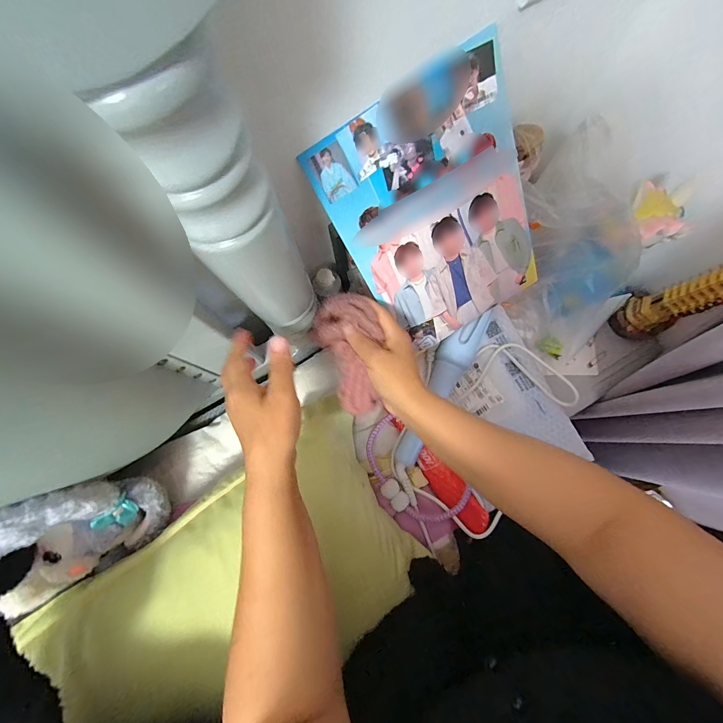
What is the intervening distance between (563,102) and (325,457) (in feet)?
2.15

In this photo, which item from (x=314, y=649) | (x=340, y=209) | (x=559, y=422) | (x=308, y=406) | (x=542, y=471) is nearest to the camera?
(x=314, y=649)

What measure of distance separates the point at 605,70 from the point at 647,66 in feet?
0.17

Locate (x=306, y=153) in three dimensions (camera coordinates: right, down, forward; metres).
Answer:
(-0.051, -0.192, 0.307)

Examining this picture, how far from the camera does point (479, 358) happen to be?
51.4 cm

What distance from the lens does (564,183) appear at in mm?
441

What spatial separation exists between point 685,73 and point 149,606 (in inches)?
34.71

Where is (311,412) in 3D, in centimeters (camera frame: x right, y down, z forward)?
(-6.7, 6.8, 44.5)

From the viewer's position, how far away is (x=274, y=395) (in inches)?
11.16

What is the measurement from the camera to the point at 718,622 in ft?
0.65

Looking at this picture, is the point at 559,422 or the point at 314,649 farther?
the point at 559,422

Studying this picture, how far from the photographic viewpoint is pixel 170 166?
164 mm

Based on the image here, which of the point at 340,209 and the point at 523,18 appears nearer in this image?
the point at 340,209

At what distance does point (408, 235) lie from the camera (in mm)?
369

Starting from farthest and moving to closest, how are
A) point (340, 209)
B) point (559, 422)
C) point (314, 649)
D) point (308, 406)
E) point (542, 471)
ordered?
1. point (559, 422)
2. point (308, 406)
3. point (340, 209)
4. point (542, 471)
5. point (314, 649)

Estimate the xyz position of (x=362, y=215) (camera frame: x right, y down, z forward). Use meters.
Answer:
(0.001, -0.153, 0.346)

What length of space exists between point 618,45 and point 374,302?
1.574ft

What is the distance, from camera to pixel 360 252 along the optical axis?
36.9 cm

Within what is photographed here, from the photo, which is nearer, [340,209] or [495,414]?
[340,209]

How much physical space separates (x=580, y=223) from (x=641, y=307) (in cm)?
20.2

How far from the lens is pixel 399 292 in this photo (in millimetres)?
408

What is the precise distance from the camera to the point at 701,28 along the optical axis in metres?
0.36

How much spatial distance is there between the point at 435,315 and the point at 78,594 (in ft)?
1.78
